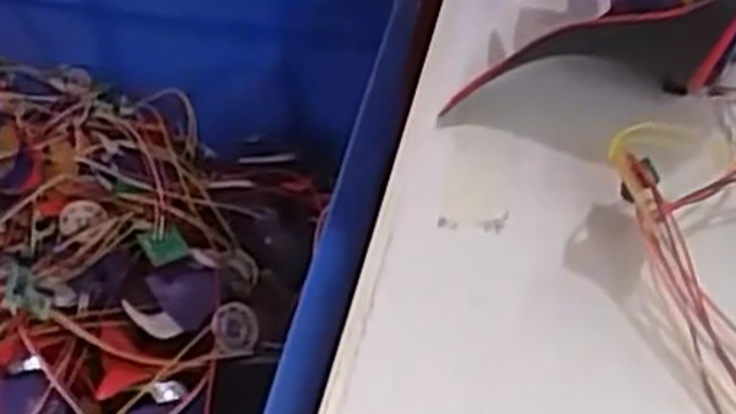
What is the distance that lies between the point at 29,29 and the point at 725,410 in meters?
0.54

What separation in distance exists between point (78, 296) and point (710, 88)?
0.36m

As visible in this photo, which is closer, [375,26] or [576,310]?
[576,310]

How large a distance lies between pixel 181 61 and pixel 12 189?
0.434 ft

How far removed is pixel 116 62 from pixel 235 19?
0.09 meters

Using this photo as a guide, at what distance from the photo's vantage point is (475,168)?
0.34 m

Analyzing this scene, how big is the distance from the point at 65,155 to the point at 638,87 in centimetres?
37.9

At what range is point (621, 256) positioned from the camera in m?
0.32

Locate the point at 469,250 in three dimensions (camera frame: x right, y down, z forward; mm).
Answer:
(29, 12, 318)

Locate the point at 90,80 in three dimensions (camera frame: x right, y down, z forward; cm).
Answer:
(-17.5, -8.0, 70.3)

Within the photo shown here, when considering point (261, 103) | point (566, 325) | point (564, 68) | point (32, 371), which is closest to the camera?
point (566, 325)

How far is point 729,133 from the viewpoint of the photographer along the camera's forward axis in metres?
0.35

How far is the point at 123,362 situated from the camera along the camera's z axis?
1.851 feet

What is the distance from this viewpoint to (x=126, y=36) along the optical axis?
0.69 metres

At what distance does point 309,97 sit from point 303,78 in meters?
0.01

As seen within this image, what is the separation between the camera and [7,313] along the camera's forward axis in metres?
0.56

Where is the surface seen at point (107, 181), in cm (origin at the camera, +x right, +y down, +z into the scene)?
(-14.8, -1.5, 63.1)

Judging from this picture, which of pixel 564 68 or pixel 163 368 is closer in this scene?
pixel 564 68

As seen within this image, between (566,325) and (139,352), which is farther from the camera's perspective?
(139,352)

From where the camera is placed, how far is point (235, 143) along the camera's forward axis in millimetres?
705

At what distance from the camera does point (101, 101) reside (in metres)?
0.70

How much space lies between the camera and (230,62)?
26.83 inches

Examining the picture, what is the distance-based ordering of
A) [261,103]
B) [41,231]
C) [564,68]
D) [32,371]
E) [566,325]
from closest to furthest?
[566,325]
[564,68]
[32,371]
[41,231]
[261,103]
